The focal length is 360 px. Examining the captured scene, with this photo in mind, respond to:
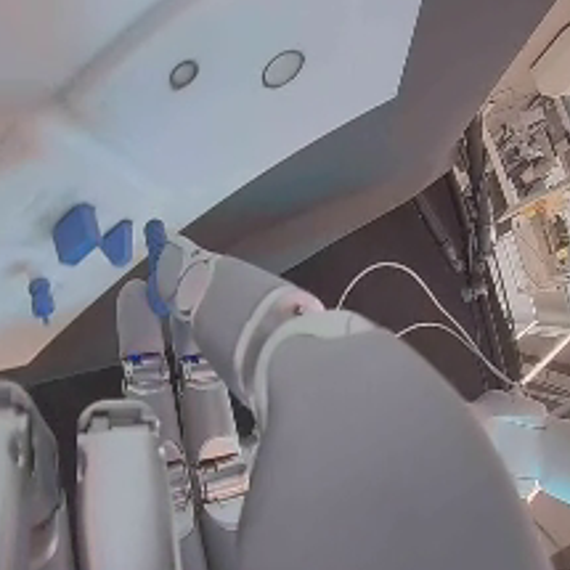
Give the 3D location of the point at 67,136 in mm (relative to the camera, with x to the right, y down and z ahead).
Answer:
(-87, -53, 130)

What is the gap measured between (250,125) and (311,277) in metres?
0.484

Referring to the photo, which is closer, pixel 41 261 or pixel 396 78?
pixel 41 261

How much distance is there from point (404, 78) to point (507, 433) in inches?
14.56

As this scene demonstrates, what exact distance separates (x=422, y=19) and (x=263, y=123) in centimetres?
10.6

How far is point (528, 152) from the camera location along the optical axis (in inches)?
112.73

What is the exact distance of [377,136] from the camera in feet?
1.063

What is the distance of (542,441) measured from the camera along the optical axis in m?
0.378

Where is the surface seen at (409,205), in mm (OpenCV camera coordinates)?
(249, -136, 706)

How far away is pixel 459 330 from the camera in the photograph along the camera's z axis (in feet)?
2.173

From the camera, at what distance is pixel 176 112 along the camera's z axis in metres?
0.158

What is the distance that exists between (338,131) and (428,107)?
0.348 feet

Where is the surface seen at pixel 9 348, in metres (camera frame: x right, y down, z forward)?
(-0.237, 0.030, 0.252)

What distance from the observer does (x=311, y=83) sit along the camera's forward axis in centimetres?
19.7

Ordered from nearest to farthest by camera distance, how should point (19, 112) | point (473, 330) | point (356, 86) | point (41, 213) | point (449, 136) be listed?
point (19, 112) → point (41, 213) → point (356, 86) → point (449, 136) → point (473, 330)

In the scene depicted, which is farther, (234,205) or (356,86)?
(234,205)

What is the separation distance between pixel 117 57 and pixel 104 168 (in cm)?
5.6

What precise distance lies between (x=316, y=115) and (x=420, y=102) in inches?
4.73

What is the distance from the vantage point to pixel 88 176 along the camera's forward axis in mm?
156

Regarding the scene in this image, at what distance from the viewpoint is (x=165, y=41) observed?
0.121m

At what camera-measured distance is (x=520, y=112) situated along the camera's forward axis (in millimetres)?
2845

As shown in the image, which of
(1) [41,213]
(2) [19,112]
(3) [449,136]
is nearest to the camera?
(2) [19,112]

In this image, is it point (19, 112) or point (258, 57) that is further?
point (258, 57)
